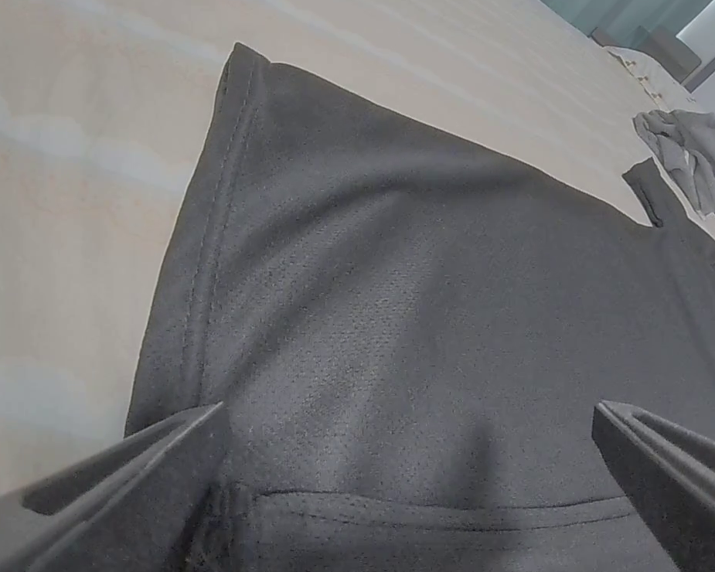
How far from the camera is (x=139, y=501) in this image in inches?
2.60

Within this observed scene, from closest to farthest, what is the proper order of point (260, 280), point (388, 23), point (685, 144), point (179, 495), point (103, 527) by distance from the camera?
1. point (103, 527)
2. point (179, 495)
3. point (260, 280)
4. point (388, 23)
5. point (685, 144)

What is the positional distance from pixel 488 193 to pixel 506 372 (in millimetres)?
94

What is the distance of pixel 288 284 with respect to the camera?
12.2 centimetres

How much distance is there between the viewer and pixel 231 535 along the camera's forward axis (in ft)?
0.281

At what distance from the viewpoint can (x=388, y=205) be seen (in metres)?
0.155

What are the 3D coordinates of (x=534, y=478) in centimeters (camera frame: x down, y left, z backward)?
(6.9, -5.9, -12.8)

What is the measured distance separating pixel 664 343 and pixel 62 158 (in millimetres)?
318

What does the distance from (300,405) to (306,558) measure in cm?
3.8

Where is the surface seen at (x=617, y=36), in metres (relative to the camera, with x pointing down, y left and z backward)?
(-1.132, -1.195, -1.390)

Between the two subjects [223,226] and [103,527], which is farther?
[223,226]

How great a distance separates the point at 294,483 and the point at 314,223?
3.20 inches

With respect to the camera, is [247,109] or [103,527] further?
[247,109]

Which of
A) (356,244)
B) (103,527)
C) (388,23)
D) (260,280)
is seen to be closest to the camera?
(103,527)

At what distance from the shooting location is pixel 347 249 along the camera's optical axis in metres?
0.138

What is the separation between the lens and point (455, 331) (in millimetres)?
144

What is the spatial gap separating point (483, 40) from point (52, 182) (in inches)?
16.44

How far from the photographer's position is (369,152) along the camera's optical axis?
16.7cm

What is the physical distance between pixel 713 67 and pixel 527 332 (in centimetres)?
192.3

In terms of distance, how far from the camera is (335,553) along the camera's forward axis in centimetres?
9.2

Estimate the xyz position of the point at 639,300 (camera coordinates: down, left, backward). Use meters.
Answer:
(0.015, -0.182, -0.225)

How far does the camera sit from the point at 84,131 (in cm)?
11.8

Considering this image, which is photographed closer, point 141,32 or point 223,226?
point 223,226
